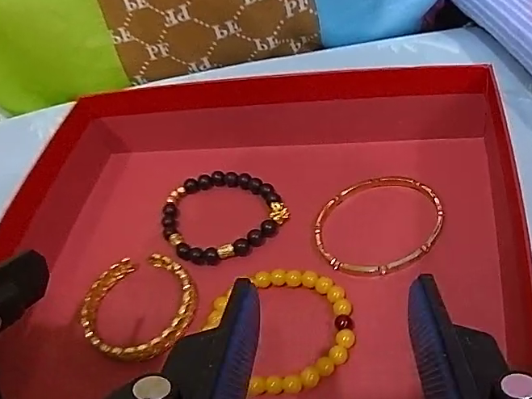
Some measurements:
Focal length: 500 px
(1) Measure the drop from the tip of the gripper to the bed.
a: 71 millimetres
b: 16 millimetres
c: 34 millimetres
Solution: a
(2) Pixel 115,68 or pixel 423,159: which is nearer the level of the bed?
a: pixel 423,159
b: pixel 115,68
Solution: a
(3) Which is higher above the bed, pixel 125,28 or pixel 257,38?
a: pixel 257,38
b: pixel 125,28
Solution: b
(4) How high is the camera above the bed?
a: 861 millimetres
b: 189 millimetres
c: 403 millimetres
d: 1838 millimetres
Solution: b
